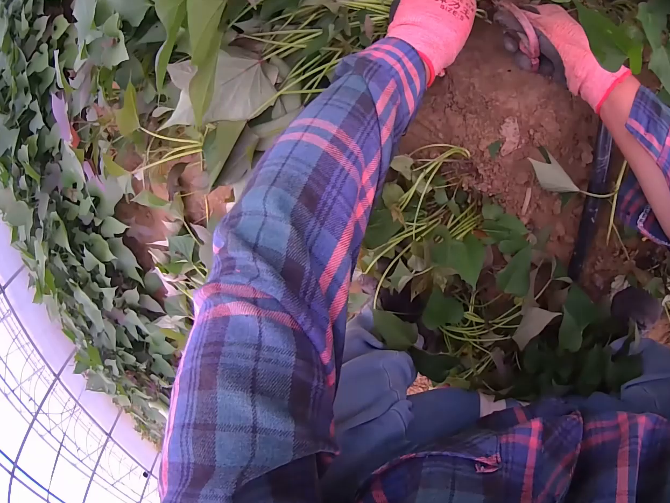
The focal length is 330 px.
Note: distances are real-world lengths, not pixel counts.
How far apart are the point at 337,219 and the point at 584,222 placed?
377mm

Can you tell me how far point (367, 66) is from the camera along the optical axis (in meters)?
0.224

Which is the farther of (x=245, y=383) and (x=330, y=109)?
(x=330, y=109)

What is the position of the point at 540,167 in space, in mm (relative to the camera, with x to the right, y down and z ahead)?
(224, -96, 310)

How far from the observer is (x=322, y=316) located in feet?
0.579

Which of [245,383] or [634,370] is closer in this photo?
[245,383]

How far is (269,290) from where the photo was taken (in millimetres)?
160

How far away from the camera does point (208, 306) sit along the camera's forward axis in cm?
16.9

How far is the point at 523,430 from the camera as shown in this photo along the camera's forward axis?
0.537ft

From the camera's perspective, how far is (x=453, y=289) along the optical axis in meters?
0.522

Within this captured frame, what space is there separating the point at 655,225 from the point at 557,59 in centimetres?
19.1

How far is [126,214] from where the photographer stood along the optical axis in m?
0.736

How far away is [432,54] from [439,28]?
0.115ft

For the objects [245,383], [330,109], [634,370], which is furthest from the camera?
[634,370]

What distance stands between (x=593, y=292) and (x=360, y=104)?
47.0 cm

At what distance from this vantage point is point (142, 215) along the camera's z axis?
0.760m

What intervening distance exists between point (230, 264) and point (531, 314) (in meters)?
0.335

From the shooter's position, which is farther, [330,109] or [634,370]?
[634,370]

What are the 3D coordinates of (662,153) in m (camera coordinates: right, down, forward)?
(0.261, -0.084, 0.162)

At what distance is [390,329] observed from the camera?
396mm

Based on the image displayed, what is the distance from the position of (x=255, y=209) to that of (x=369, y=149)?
0.285ft

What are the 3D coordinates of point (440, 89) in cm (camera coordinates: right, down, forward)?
(13.8, -22.6, 40.3)

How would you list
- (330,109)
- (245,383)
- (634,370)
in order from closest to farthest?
1. (245,383)
2. (330,109)
3. (634,370)
